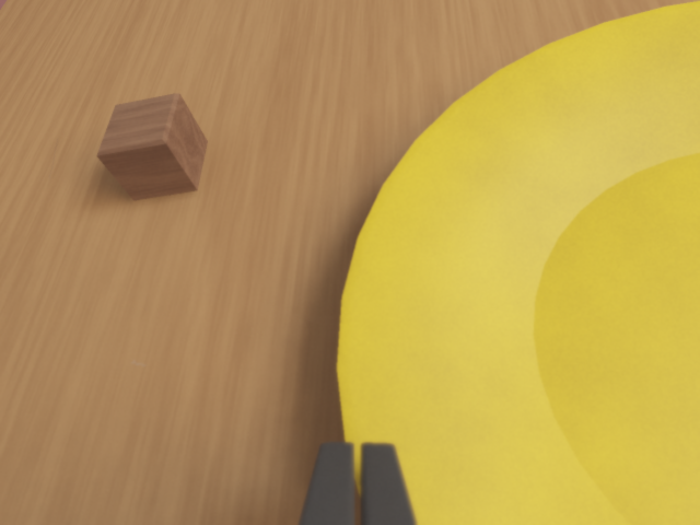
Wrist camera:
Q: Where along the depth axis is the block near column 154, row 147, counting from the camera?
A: 17.3 cm
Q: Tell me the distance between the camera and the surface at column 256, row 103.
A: 21.3 cm
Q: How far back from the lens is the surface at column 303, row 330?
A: 15.0 cm
